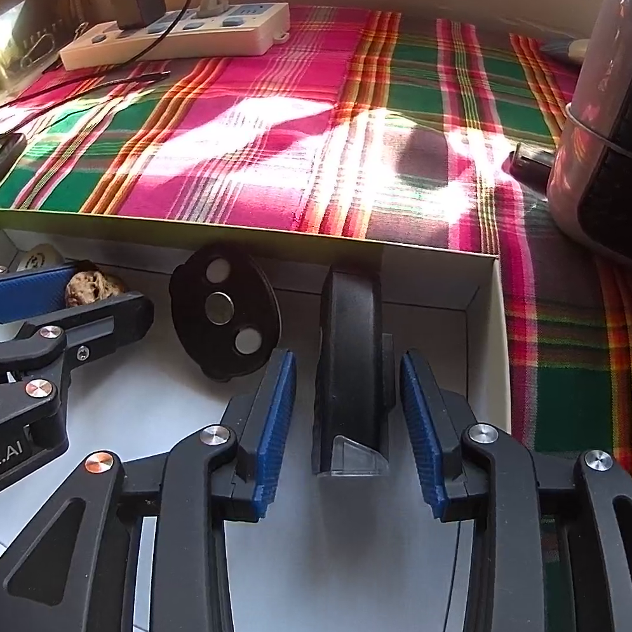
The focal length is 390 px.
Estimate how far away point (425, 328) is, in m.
0.14
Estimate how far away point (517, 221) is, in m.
0.18
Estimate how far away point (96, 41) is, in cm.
29.2
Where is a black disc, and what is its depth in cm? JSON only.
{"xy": [225, 310], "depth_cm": 11.9}
